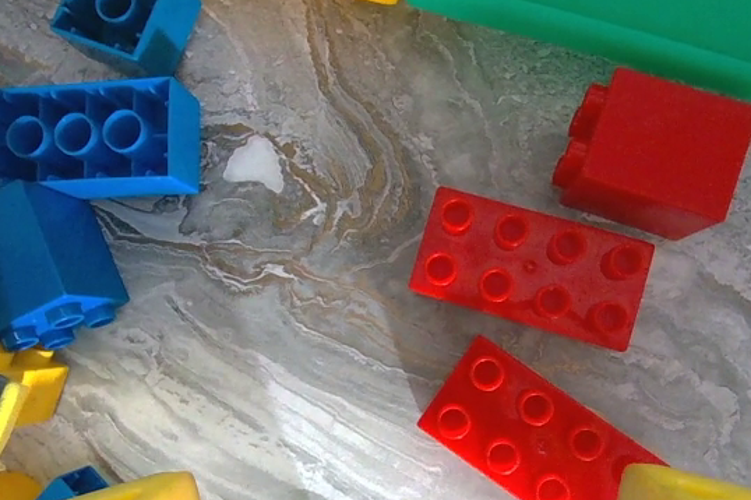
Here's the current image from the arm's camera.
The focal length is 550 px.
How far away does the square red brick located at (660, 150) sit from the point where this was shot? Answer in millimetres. 141 mm
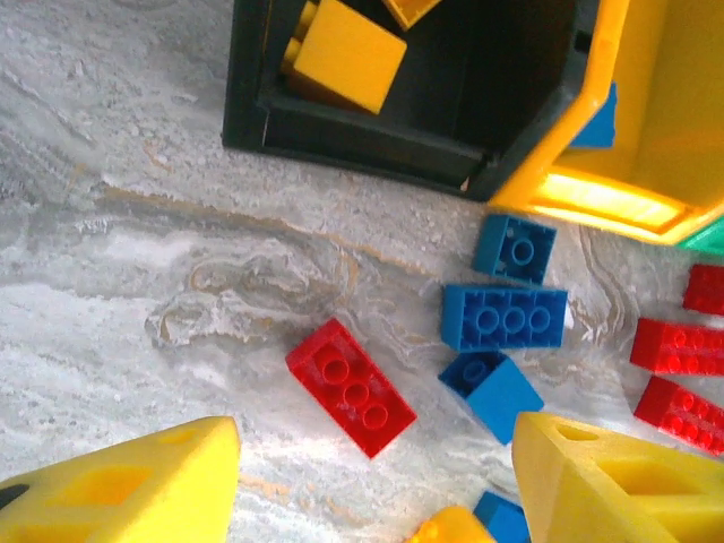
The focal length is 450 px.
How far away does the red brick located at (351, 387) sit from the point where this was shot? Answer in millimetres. 214 mm
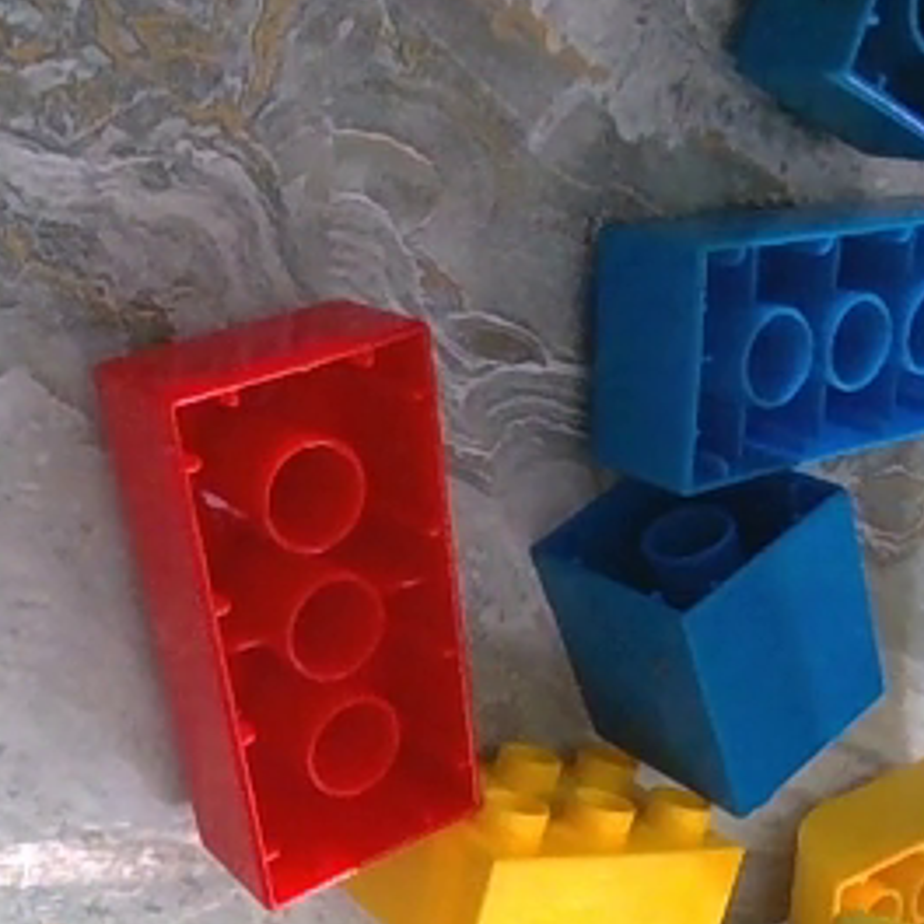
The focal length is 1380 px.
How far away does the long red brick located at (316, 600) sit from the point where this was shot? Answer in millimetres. 158 mm
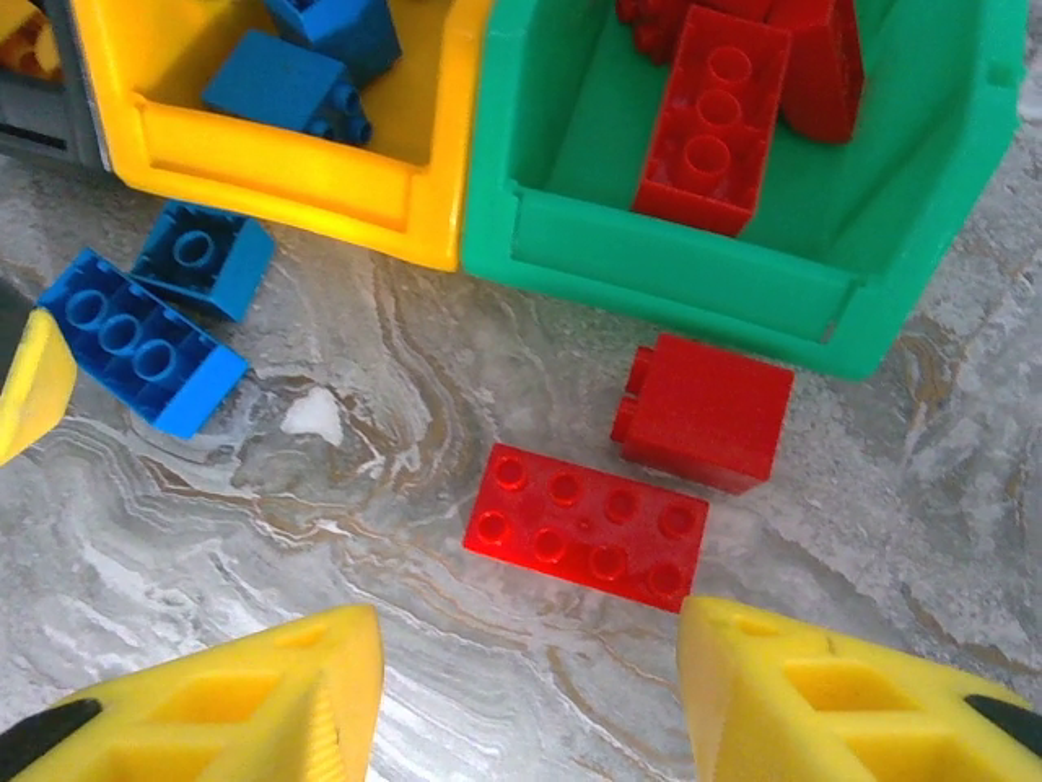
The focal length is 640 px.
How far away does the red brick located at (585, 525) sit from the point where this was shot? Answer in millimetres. 175 mm
